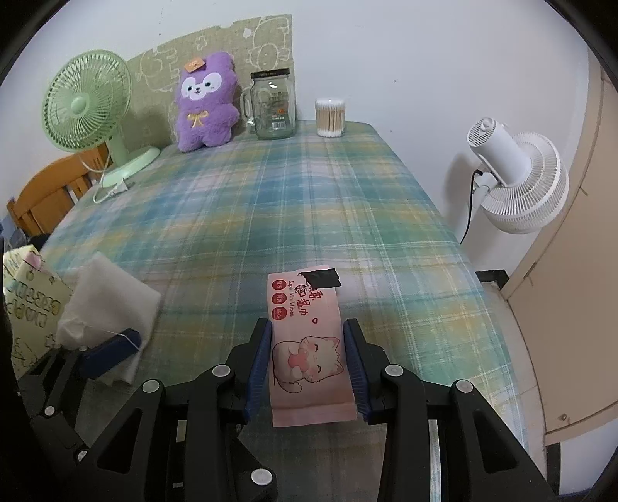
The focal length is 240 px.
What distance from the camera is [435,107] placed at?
430 millimetres

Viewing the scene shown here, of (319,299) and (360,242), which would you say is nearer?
(319,299)

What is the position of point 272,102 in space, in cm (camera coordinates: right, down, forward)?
(-6.2, -29.2, 35.0)

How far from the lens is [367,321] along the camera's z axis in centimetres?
15.6

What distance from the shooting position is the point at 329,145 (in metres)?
0.37

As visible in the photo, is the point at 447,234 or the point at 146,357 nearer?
the point at 146,357

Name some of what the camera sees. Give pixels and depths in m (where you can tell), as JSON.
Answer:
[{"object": "green desk fan", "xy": [89, 112]}, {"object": "glass jar", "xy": [272, 106]}, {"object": "cotton-swab tub", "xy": [329, 118], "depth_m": 0.375}, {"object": "plaid tablecloth", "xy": [270, 216], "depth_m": 0.237}, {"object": "wooden chair", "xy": [43, 197]}, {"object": "purple plush toy", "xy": [207, 104], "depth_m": 0.352}]

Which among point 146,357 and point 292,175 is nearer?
point 146,357

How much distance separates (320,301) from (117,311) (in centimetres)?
14.5

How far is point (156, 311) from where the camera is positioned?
0.16m

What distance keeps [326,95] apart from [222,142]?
0.828ft

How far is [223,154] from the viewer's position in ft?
1.23

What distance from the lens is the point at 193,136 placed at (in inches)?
15.21

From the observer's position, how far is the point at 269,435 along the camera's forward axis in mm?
109

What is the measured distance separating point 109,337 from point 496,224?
69.1cm

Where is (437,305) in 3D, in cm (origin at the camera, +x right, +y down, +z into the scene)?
(9.8, 3.0, 15.9)

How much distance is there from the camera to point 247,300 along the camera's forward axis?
0.562 feet

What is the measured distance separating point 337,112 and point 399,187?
0.21 m
